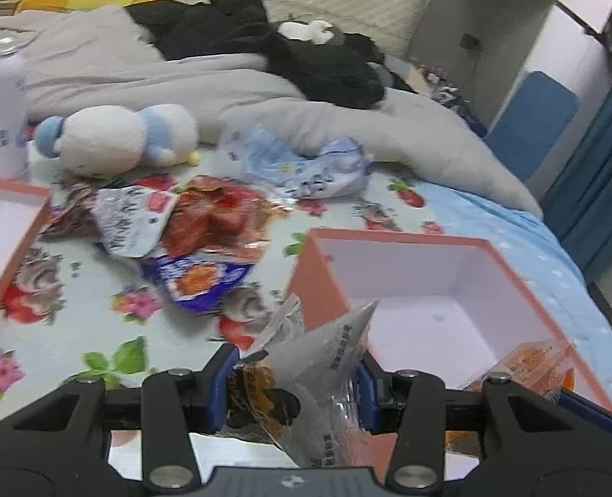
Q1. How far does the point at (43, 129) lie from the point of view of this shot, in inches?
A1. 19.9 inches

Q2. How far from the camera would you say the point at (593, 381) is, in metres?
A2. 0.400 metres

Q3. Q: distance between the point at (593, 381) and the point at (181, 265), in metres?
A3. 0.533 metres

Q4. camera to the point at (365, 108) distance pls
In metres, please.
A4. 0.998 metres

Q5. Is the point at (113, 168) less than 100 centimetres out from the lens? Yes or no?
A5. Yes

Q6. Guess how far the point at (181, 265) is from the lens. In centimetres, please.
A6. 48.6 centimetres

